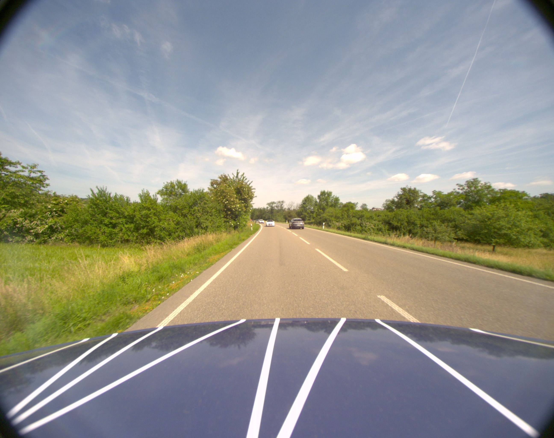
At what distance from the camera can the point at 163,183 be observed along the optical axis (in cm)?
1801

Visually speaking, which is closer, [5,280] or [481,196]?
[5,280]

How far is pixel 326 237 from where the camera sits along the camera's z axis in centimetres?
1614

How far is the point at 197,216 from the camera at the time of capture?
1741cm

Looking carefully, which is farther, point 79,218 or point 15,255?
point 79,218

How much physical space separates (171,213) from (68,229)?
22.4 ft

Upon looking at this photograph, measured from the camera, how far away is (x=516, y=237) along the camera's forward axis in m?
18.3

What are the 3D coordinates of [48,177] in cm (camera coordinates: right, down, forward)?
(-1689, -318, 1432)

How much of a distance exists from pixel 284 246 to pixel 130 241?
13576 mm

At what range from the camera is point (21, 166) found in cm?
1384

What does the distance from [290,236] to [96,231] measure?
14.9m

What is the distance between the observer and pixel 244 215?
26.0 m

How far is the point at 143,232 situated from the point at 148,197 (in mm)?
3853

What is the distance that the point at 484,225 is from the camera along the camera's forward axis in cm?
2058

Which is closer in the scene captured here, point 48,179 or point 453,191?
point 48,179

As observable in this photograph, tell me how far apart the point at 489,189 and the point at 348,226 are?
29.2 m

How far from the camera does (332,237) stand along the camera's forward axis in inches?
651

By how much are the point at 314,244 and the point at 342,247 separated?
1.95 meters

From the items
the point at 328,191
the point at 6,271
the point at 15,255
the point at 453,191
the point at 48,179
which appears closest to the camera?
the point at 6,271

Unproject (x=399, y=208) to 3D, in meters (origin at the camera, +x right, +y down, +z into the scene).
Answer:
(23.88, -2.53, 38.24)

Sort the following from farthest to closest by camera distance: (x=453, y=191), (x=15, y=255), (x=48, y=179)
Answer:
(x=453, y=191)
(x=48, y=179)
(x=15, y=255)

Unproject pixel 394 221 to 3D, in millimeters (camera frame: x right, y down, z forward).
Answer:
(20230, 43, 33738)

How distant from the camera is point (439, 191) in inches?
1564
